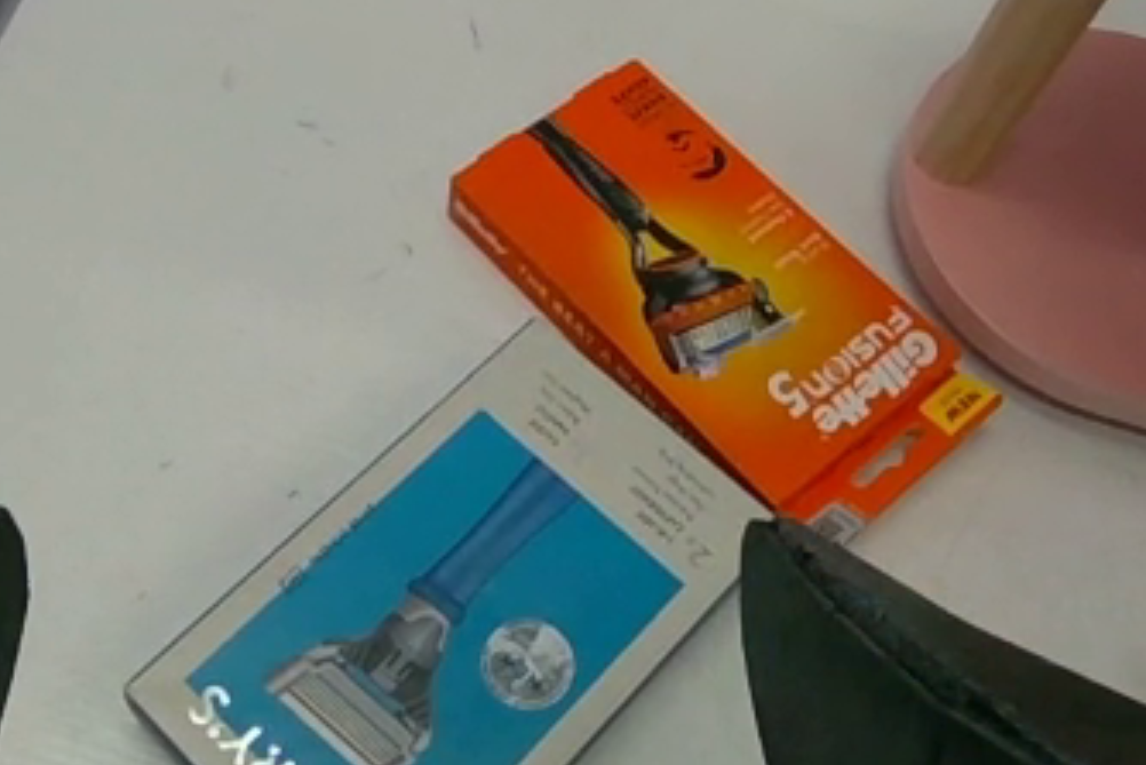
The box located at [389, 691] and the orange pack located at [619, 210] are two hundred four millimetres apart.
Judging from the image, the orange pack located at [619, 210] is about one hundred ninety-three millimetres long.
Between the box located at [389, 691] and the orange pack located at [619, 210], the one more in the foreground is the box.
